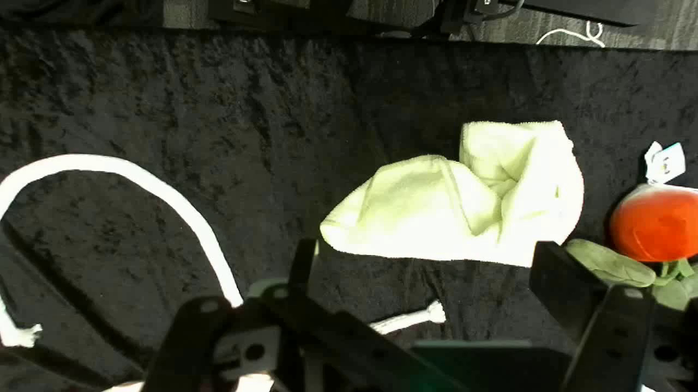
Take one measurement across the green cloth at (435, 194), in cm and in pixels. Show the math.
Real size ≈ 20.7 cm
Endpoints: (349, 194), (583, 194)
Size in pixels = 583 - 349 = 234 px
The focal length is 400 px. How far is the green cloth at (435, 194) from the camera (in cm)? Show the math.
Depth = focal length · real size / size in pixels = 400 · 20.7 / 234 = 35.4 cm
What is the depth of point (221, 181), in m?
0.375
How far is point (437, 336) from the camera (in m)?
0.434
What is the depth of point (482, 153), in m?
0.359
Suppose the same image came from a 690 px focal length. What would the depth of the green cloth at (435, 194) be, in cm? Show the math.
Depth = focal length · real size / size in pixels = 690 · 20.7 / 234 = 61.0 cm
